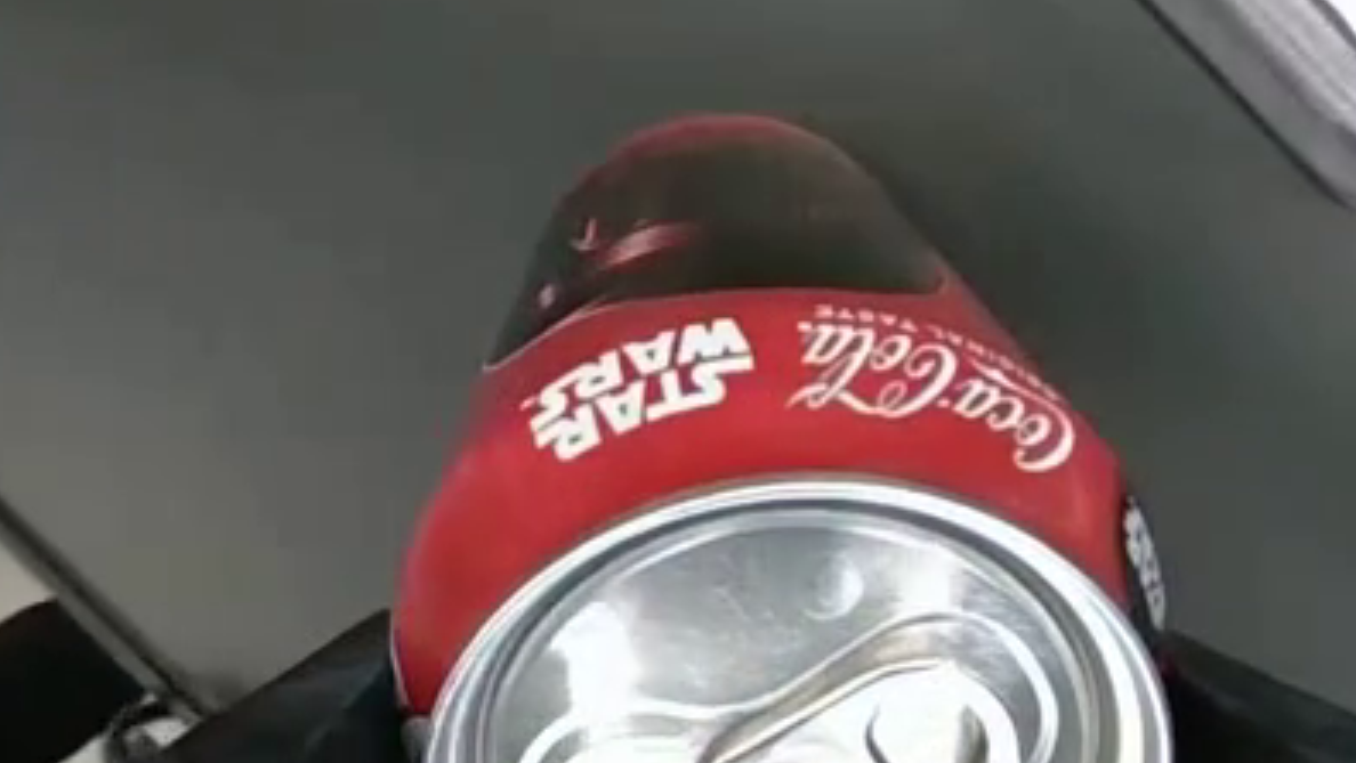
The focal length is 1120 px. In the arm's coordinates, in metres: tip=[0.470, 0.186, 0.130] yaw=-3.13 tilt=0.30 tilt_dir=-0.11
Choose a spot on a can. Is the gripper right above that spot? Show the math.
Can: at (779, 603)
Spot straight below the gripper: (770, 650)
Offset right in the image: about 0.004 m
Offset up in the image: about 0.015 m
Image right, in the arm's axes = (cos(yaw), sin(yaw)) = (cos(-3.13), sin(-3.13)) = (-1.000, -0.012)
Image up, in the arm's axes = (-sin(yaw), cos(yaw)) = (0.012, -1.000)
Move = offset right * image right + offset up * image up = 0.004 * (-1.000, -0.012) + 0.015 * (0.012, -1.000) = (-0.004, -0.015) m
Target = tip + move = (0.470, 0.186) + (-0.004, -0.015) = (0.466, 0.171) m
Length of the move = sqrt((-0.004)^2 + (-0.015)^2) = 0.016 m
Lined up (within 0.02 m)? 0.016 < 0.02, so yes
